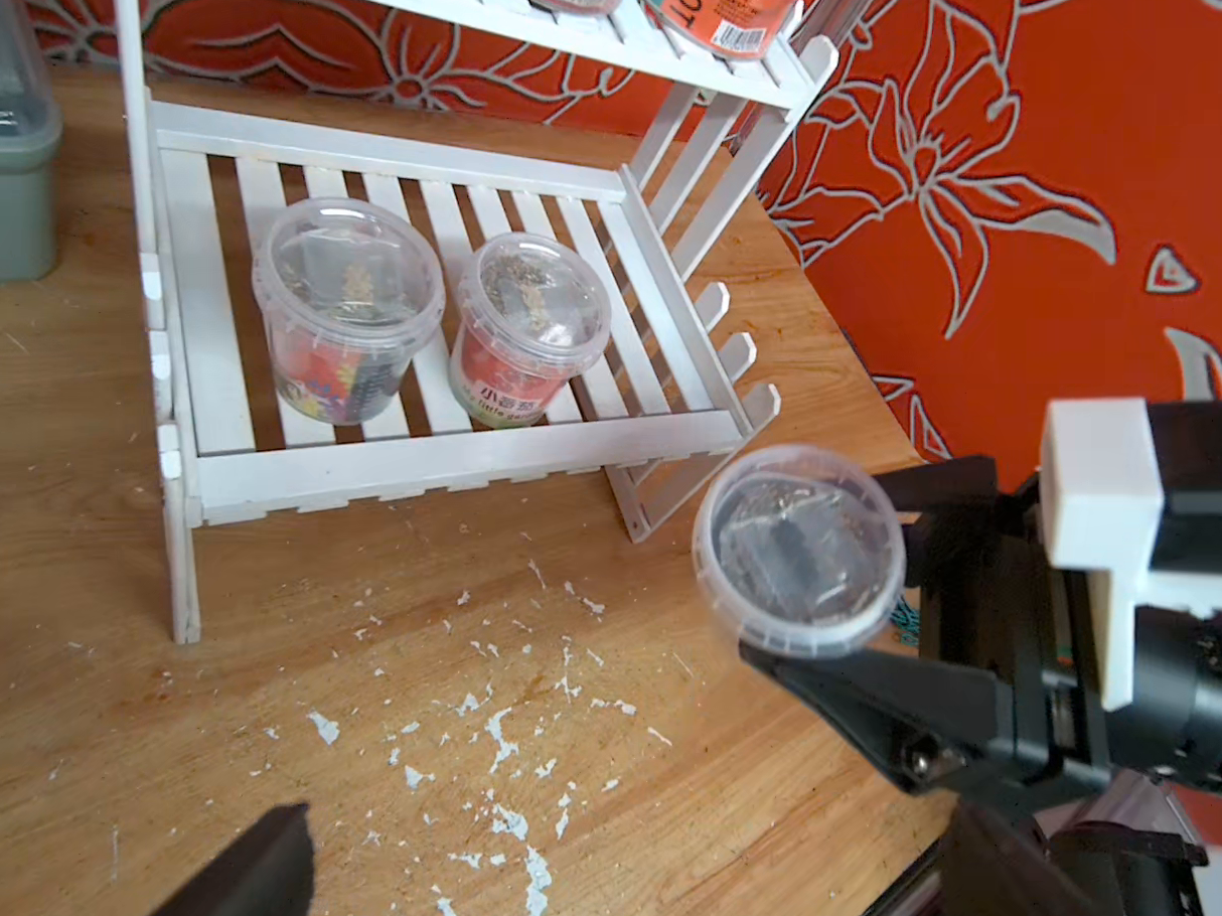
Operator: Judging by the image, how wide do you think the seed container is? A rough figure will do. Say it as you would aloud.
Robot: seventy millimetres
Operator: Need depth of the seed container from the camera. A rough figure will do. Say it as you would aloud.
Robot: two hundred twenty-seven millimetres
